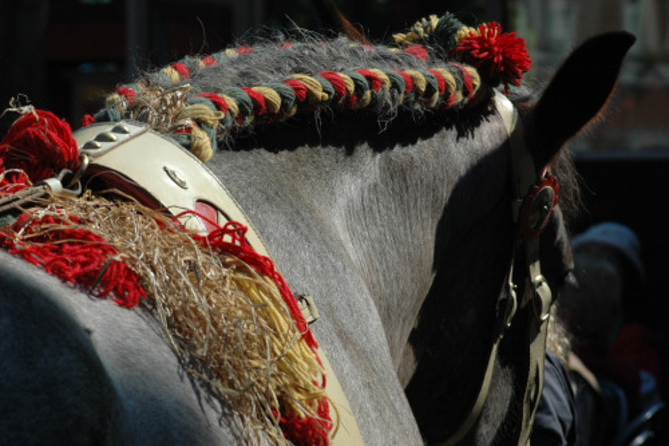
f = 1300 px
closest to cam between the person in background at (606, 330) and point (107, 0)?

person in background at (606, 330)

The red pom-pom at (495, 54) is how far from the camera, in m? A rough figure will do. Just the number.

1.6

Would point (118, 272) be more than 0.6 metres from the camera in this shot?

yes

